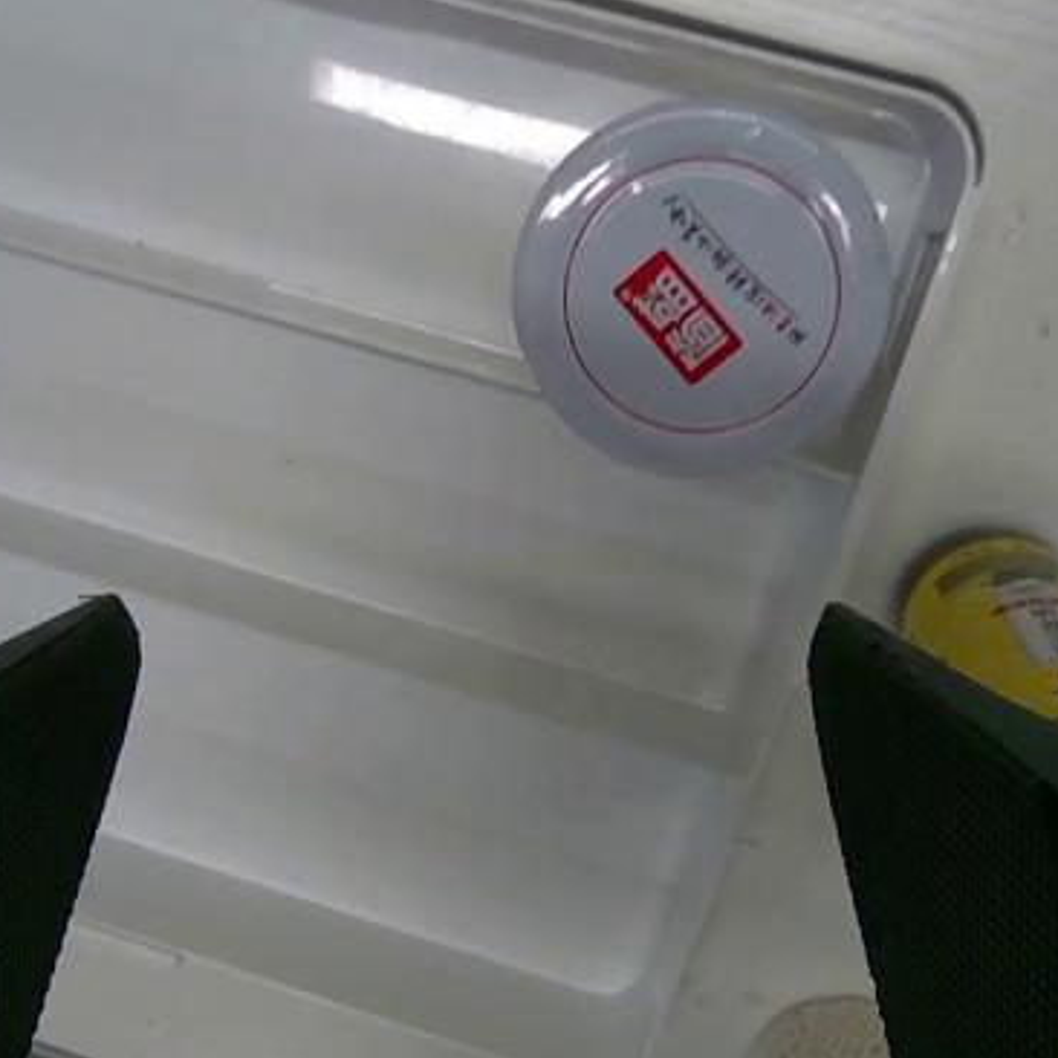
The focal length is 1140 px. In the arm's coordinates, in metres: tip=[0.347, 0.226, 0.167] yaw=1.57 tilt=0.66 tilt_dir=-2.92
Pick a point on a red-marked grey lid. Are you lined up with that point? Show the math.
Red-marked grey lid: pixel (700, 281)
Going straight down, the gripper lands at: (597, 427)
Offset right in the picture ~ 0.027 m
Offset up in the picture ~ 0.042 m
Picture right, in the arm's axes = (cos(yaw), sin(yaw)) = (cos(1.57), sin(1.57)) = (0.001, 1.000)
Picture up, in the arm's axes = (-sin(yaw), cos(yaw)) = (-1.000, 0.001)
Move = offset right * picture right + offset up * picture up = 0.027 * (0.001, 1.000) + 0.042 * (-1.000, 0.001) = (-0.042, 0.027) m
Goal = tip + move = (0.347, 0.226) + (-0.042, 0.027) = (0.305, 0.253) m
Distance to move = sqrt((-0.042)**2 + 0.027**2) = 0.050 m
Lined up (within 0.02 m)? 0.050 >= 0.02, so no
